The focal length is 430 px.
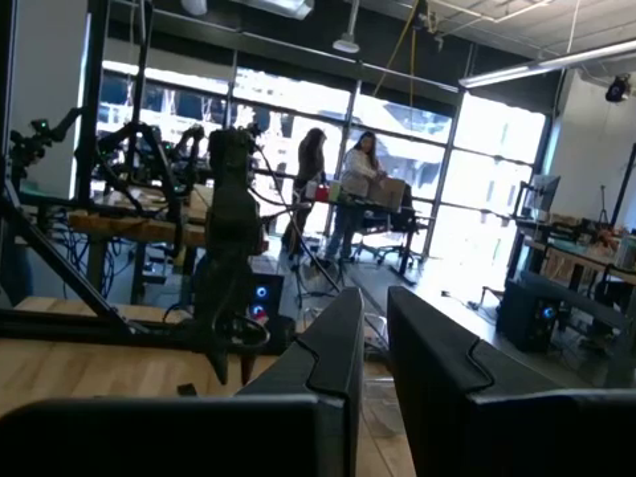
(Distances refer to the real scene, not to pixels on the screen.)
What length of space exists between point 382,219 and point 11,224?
4076mm

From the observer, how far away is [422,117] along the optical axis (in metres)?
4.820

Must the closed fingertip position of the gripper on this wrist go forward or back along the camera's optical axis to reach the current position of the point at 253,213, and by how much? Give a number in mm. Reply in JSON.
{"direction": "forward", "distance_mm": 511}

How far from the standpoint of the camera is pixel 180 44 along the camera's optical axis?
4215mm

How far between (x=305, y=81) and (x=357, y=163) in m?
1.019

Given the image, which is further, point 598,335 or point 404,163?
point 404,163

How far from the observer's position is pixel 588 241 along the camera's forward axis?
11.277 ft

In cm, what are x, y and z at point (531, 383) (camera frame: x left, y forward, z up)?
(-3.1, 6.0, -2.1)

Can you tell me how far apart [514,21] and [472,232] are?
227.0 centimetres

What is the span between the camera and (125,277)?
2357 mm

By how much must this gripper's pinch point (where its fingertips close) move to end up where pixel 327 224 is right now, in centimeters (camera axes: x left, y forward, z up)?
(-9.4, 439.0, 16.3)

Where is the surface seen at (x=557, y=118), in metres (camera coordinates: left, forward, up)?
(-2.773, 4.820, 1.389)

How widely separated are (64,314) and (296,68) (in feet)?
13.615

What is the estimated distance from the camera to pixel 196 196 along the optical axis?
6.923ft

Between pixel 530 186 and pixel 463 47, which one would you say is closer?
pixel 530 186

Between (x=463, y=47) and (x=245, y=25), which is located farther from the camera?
(x=463, y=47)

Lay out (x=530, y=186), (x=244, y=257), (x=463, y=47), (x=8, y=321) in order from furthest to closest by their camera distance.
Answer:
(x=463, y=47)
(x=530, y=186)
(x=8, y=321)
(x=244, y=257)

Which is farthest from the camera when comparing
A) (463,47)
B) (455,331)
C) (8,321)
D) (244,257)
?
(463,47)

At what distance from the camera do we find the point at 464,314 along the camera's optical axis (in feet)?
12.682

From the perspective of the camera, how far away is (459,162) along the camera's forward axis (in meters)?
4.961

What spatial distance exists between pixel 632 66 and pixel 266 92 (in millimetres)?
3960

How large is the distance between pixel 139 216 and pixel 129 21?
2712 mm

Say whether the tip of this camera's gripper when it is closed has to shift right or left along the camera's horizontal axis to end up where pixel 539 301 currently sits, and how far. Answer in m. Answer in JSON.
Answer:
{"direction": "right", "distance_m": 1.730}

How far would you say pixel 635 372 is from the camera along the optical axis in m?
3.018

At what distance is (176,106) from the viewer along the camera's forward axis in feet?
14.143

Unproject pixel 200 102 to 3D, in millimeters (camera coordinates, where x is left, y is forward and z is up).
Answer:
(1158, 4340, 1349)

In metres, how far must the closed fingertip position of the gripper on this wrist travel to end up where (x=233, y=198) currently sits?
0.545
